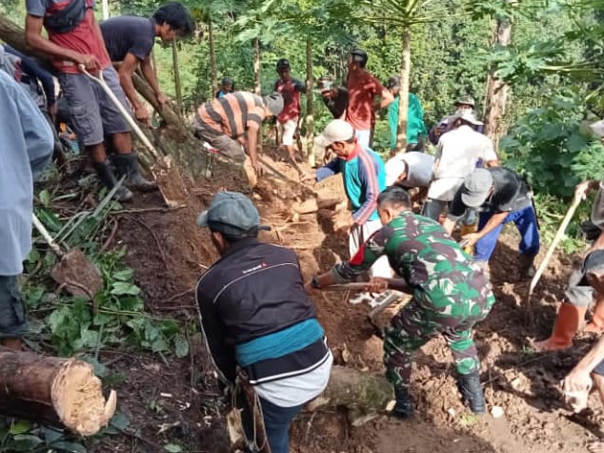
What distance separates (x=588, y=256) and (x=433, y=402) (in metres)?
1.43

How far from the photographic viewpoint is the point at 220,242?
8.87 feet

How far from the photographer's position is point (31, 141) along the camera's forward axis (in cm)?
257

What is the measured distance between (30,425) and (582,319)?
155 inches

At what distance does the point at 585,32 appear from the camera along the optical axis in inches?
169

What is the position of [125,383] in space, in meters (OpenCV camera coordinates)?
(-0.94, 0.84, 3.26)

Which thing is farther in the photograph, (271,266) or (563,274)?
(563,274)

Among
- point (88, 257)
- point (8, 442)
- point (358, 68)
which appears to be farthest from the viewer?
point (358, 68)

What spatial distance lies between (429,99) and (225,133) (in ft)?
42.3

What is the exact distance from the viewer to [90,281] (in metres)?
3.69

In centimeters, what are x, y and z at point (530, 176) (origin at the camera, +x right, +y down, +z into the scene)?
(268, -59, 715)

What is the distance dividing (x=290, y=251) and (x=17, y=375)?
119 centimetres

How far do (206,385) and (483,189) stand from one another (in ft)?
8.67

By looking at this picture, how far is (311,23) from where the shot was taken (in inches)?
247

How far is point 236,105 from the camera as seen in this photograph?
20.1 feet

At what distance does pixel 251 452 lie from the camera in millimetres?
2676

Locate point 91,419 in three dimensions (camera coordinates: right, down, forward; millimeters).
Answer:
(-809, 740, 2354)

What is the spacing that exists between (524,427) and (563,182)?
3777 millimetres

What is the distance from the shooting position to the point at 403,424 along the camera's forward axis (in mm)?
4056

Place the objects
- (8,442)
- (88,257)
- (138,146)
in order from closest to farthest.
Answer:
(8,442) → (88,257) → (138,146)

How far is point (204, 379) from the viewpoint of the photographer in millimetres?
3571

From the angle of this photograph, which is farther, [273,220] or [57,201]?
[273,220]

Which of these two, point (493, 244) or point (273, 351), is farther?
point (493, 244)
